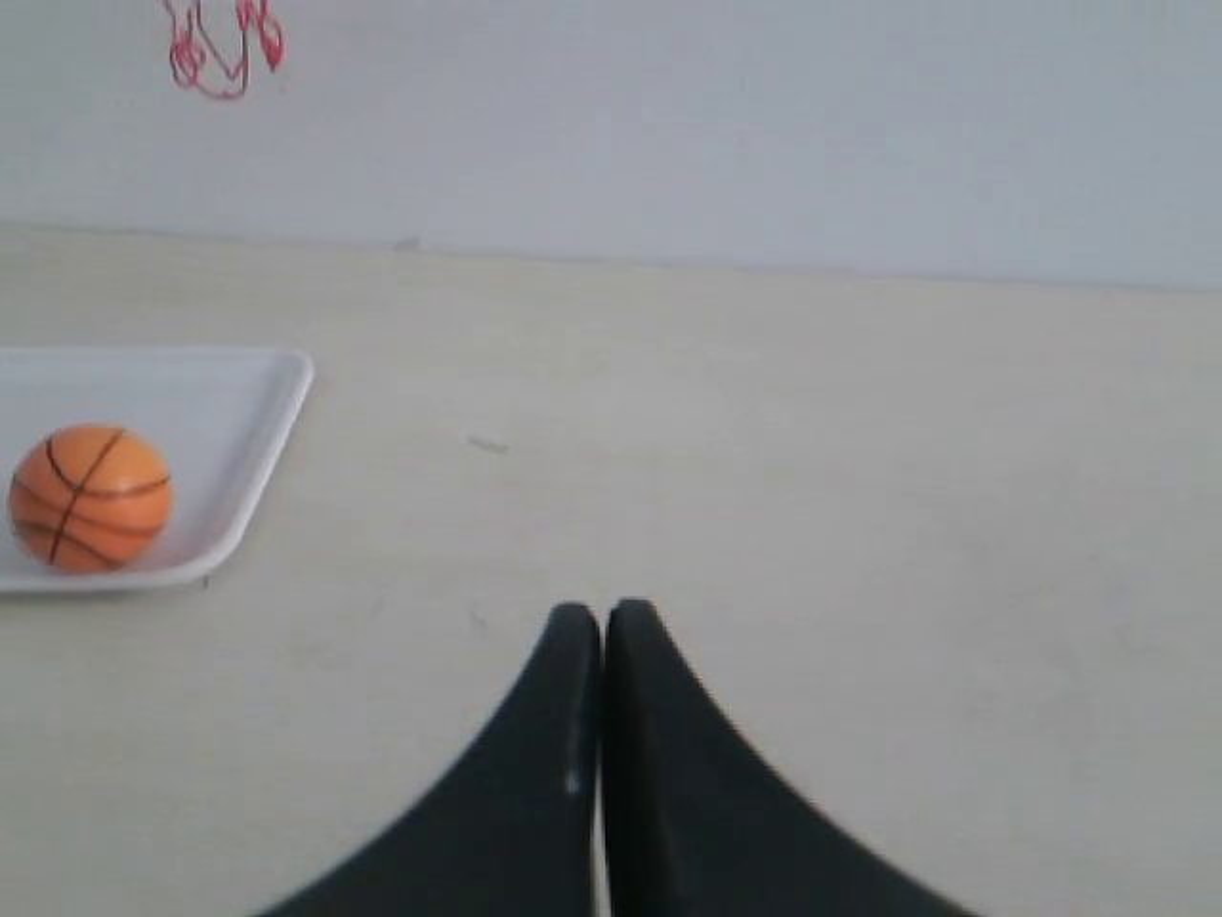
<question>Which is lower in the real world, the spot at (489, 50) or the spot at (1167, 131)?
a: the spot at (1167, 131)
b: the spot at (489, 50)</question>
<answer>a: the spot at (1167, 131)</answer>
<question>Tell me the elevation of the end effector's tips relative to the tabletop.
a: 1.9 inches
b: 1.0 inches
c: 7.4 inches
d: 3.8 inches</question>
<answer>c: 7.4 inches</answer>
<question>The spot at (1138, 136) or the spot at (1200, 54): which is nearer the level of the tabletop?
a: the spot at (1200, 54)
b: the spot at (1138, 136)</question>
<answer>b: the spot at (1138, 136)</answer>
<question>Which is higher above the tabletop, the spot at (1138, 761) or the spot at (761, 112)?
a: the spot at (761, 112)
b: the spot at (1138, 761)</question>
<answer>a: the spot at (761, 112)</answer>
